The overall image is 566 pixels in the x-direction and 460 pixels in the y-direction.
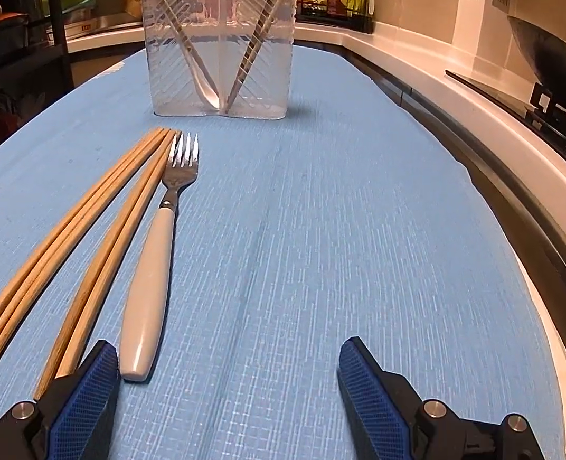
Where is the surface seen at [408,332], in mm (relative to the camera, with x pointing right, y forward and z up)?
(61, 139, -46)

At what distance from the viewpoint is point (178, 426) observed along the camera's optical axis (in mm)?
95

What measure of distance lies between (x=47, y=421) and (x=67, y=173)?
216mm

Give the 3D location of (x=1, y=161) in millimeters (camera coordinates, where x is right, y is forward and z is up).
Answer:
(-275, 229, 79)

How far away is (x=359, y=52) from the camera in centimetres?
69.6

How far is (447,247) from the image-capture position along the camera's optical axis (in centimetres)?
19.3

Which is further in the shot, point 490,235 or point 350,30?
point 350,30

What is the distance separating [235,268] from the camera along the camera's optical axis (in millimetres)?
157

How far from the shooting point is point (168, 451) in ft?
0.285

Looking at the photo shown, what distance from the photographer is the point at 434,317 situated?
14.8cm

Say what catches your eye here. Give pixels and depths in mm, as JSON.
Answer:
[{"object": "fork", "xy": [153, 253], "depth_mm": 146}]

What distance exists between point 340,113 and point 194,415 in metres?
0.337

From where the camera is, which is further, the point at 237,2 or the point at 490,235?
the point at 237,2

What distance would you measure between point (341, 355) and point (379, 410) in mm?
37

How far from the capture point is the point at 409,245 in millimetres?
188

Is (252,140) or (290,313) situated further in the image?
(252,140)

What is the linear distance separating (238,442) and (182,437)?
2.0 centimetres

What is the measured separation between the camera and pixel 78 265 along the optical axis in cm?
14.5
